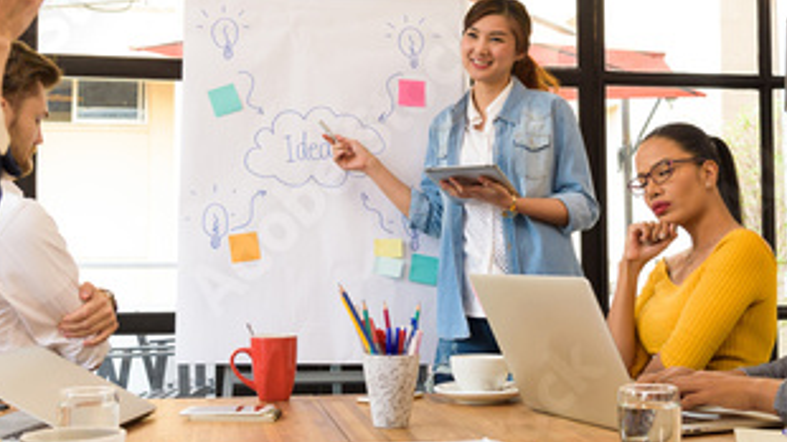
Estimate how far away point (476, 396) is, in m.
1.66
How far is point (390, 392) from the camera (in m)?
1.41
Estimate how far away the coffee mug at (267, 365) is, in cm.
167.5
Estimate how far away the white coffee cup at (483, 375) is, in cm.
172.8
